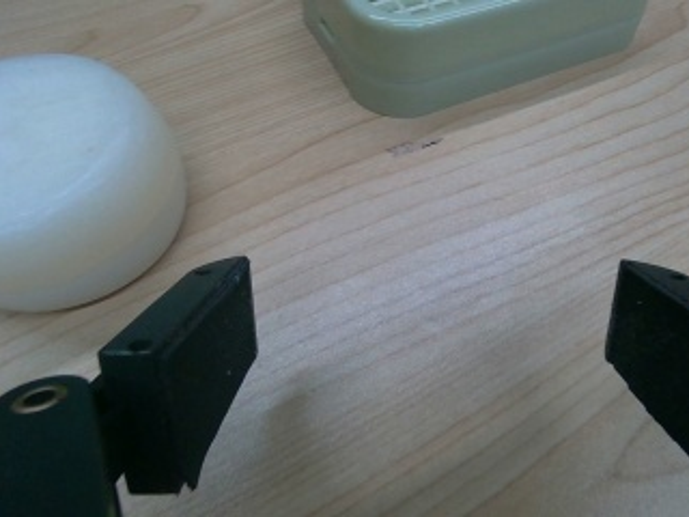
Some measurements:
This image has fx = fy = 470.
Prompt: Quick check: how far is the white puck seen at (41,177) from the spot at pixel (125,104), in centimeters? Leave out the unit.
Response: 2.7

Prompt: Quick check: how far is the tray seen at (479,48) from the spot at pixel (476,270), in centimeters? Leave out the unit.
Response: 7.5

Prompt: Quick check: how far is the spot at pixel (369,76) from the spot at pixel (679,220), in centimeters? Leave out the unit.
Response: 10.8

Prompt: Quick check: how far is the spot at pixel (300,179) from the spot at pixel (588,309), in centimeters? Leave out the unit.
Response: 9.4

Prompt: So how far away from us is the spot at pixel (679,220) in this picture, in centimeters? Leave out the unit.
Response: 13.3

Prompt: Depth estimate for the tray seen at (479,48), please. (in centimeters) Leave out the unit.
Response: 14.9

